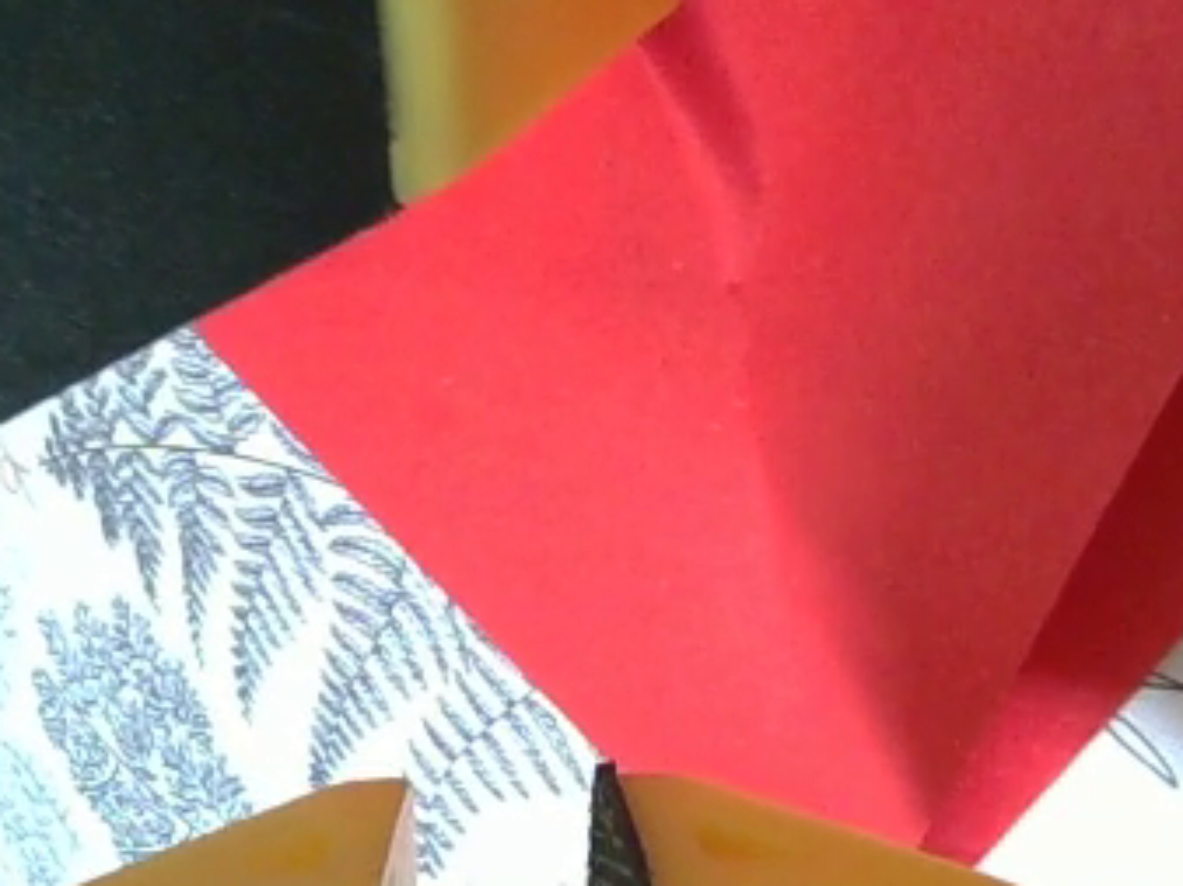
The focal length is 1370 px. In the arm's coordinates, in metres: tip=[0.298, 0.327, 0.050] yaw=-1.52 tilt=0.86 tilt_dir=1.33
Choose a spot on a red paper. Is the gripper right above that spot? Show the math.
Red paper: pixel (754, 393)
Going straight down, the gripper lands at: (827, 661)
Offset right in the picture ≈ -0.009 m
Offset up in the picture ≈ 0.022 m
Picture right, in the arm's axes = (cos(yaw), sin(yaw)) = (cos(-1.52), sin(-1.52)) = (0.051, -0.999)
Picture up, in the arm's axes = (-sin(yaw), cos(yaw)) = (0.999, 0.051)
Move = offset right × picture right + offset up × picture up = -0.009 × (0.051, -0.999) + 0.022 × (0.999, 0.051) = (0.022, 0.010) m
New position = tip + move = (0.298, 0.327) + (0.022, 0.010) = (0.320, 0.337) m
Length of the move = √(0.022² + 0.010²) = 0.024 m
Lined up (within 0.02 m)? 0.024 ≥ 0.02, so no
